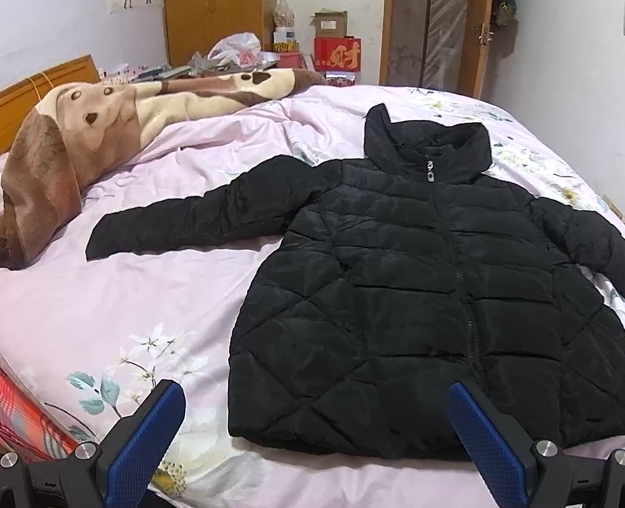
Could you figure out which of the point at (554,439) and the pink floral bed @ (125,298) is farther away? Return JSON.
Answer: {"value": "pink floral bed @ (125,298)"}
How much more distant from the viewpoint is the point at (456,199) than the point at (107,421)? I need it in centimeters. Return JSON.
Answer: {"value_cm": 28.8}
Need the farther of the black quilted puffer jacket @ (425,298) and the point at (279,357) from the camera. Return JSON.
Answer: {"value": "black quilted puffer jacket @ (425,298)"}
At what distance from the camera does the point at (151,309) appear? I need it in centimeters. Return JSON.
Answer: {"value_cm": 37.6}
